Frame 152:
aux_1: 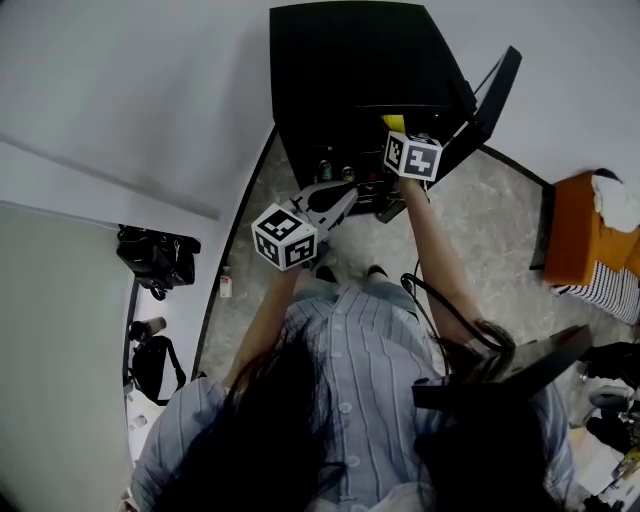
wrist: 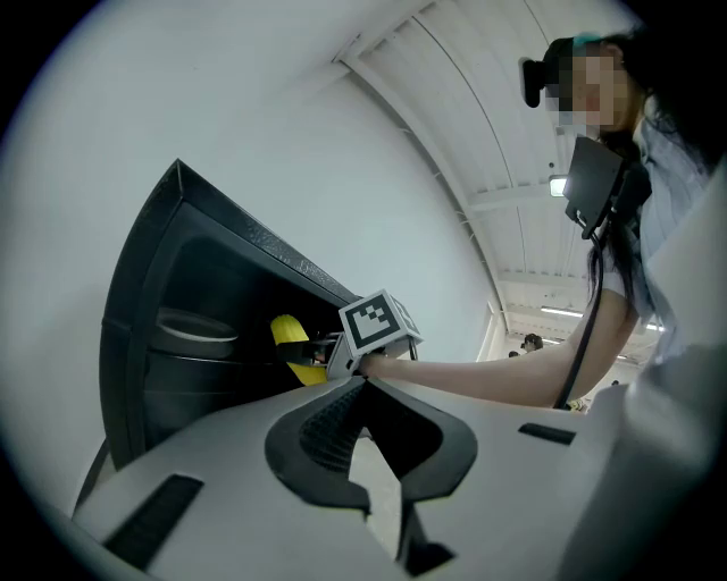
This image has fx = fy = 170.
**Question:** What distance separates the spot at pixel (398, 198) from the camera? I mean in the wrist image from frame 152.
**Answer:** 1.24 m

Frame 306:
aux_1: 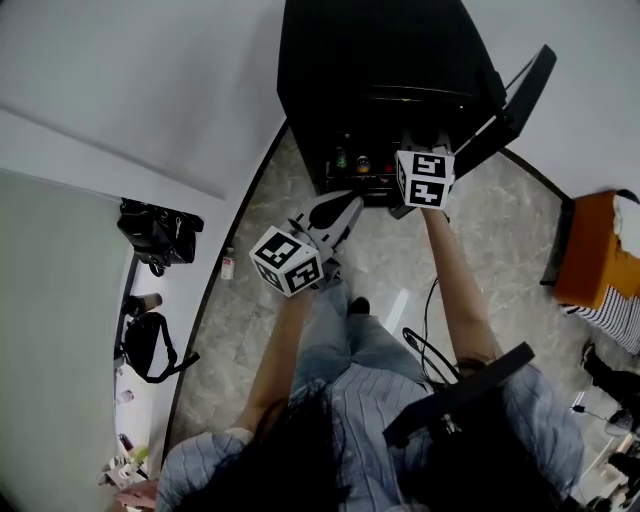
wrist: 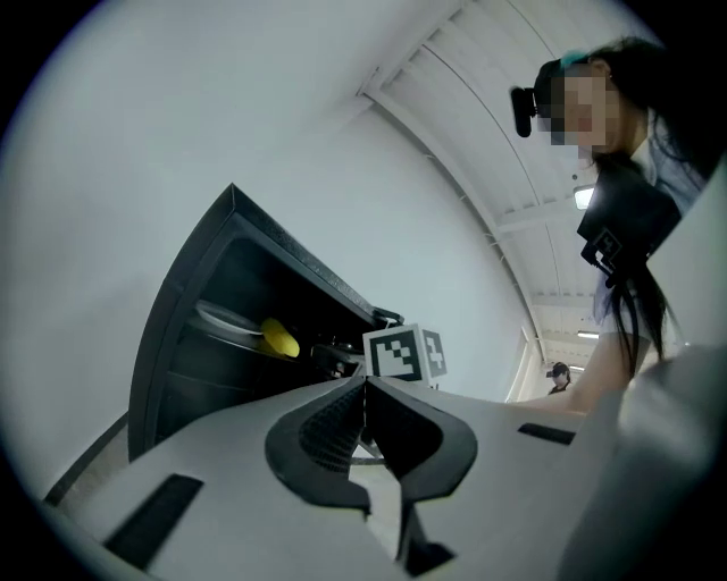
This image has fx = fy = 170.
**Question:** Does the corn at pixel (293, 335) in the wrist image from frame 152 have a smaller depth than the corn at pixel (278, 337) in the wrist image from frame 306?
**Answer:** yes

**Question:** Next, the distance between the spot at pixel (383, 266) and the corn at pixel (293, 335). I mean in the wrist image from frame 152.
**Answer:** 1.01 m

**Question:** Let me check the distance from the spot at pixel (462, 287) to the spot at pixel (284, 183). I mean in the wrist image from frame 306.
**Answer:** 1.66 m

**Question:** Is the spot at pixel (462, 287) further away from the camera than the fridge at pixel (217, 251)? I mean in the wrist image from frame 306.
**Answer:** yes

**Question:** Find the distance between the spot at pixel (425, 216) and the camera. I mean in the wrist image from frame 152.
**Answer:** 1.47 m

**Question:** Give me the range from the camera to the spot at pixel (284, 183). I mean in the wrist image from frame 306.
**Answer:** 0.82 m

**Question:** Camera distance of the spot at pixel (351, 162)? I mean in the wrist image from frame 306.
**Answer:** 1.01 m

